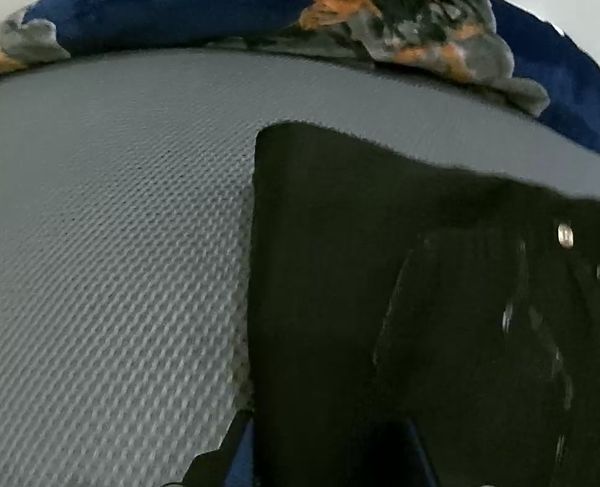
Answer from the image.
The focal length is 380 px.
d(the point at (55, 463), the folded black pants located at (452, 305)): 16.2 centimeters
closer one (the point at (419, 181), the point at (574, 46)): the point at (419, 181)
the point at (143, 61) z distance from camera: 32.4 centimeters
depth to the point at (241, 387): 13.6 centimeters
